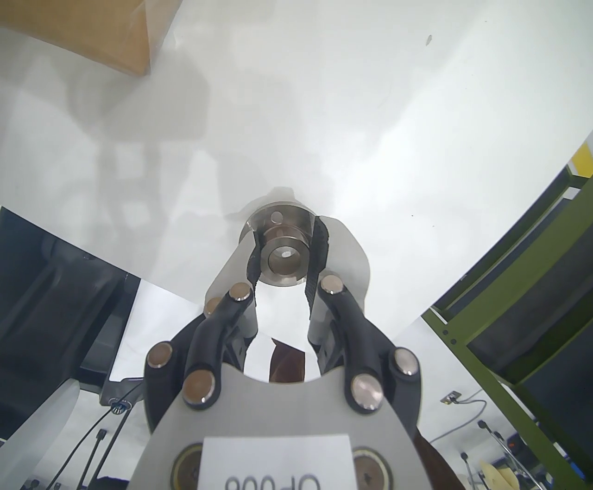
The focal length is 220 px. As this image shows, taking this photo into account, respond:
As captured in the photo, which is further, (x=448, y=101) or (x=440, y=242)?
(x=440, y=242)

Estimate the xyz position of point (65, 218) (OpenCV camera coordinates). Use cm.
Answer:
(-14.5, -1.1, 13.7)

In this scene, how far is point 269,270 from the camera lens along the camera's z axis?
0.126 meters

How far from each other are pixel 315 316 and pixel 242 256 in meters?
0.045

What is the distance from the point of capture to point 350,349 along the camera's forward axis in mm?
67

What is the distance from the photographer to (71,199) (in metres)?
0.133

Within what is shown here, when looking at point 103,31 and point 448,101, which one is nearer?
point 103,31

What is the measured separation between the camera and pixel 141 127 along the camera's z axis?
123 mm

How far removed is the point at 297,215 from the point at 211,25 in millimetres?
108

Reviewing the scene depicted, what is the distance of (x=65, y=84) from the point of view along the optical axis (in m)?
0.111

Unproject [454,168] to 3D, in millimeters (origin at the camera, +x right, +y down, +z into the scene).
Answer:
(111, -45, 141)

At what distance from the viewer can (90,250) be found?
146 millimetres

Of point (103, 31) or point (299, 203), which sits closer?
point (103, 31)

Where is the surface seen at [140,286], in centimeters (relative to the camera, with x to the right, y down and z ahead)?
(-30.8, 10.6, 45.3)

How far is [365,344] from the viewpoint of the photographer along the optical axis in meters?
0.068

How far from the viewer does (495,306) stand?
1.402 feet

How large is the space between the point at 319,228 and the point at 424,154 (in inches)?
3.49

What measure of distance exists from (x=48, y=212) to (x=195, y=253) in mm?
98

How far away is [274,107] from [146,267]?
13.5cm

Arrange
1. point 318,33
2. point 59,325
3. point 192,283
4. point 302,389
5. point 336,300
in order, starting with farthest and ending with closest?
1. point 59,325
2. point 192,283
3. point 318,33
4. point 336,300
5. point 302,389

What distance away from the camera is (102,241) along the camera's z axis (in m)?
0.144

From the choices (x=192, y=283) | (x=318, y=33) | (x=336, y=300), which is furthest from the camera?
(x=192, y=283)

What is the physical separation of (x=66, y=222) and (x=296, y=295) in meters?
0.164
